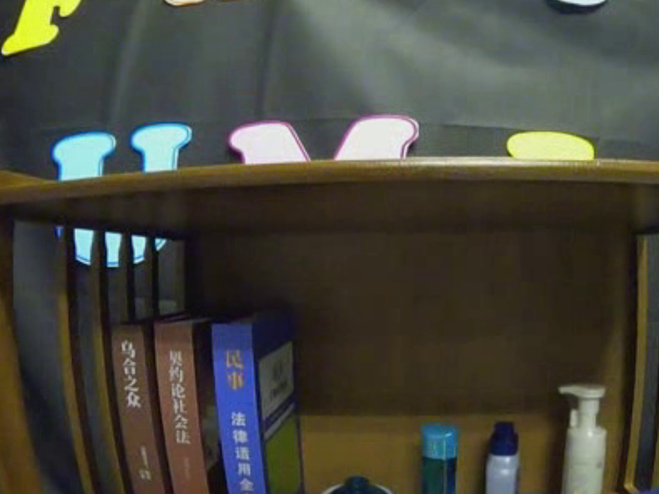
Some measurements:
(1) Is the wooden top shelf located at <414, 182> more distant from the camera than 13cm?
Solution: Yes
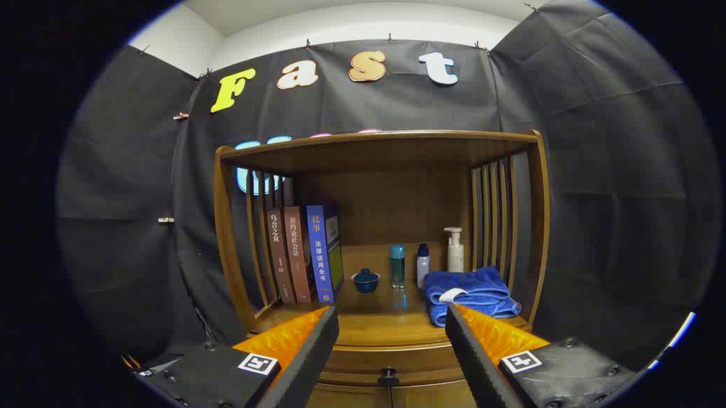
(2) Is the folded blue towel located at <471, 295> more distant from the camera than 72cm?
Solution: No
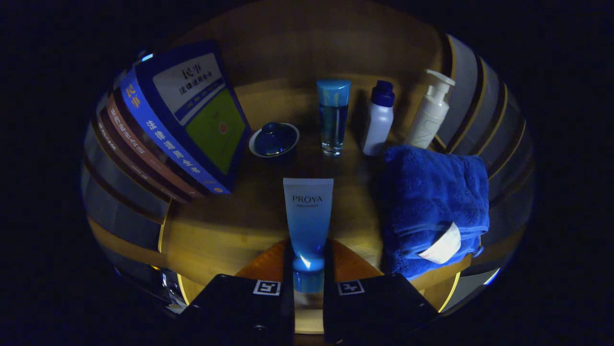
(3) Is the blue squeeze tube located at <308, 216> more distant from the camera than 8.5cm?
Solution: Yes
